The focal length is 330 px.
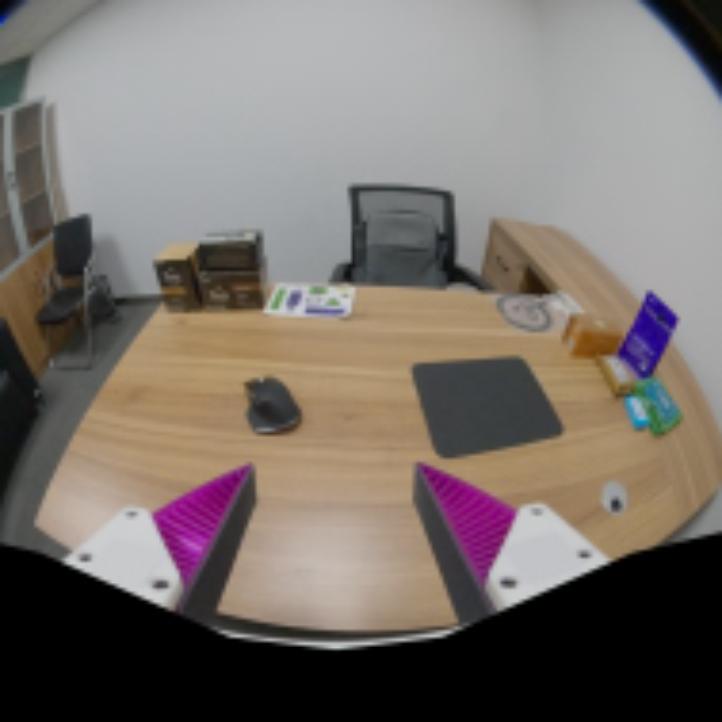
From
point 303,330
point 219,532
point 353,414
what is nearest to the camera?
point 219,532

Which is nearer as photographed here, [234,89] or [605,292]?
[605,292]

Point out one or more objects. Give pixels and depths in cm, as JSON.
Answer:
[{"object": "black office chair", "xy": [399, 231], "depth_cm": 112.5}, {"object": "dark computer mouse", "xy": [273, 403], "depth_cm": 49.0}, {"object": "dark grey mouse mat", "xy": [487, 399], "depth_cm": 56.2}, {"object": "small box", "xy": [597, 338], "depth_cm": 62.7}, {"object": "wooden table", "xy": [349, 456], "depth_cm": 47.1}]

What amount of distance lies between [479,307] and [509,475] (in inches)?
18.37

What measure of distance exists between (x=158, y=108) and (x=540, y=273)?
2160 mm

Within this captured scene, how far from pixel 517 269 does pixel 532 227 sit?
0.407m

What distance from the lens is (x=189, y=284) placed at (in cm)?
67.2

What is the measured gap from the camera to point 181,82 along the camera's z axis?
115.0cm

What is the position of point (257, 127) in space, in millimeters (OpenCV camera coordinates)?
(-536, -1257, 1419)

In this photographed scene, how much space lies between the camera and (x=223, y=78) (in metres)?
1.187

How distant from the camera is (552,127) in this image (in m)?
1.313

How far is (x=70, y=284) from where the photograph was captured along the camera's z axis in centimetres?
174.0

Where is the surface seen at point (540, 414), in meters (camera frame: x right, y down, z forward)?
(0.324, 0.098, 0.535)

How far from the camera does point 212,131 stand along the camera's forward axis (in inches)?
55.10

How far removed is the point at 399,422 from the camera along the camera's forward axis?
0.524 metres

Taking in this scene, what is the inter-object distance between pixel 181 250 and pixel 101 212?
1.857 m

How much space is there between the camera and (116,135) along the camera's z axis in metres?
1.285

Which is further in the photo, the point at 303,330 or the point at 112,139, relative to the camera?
the point at 112,139
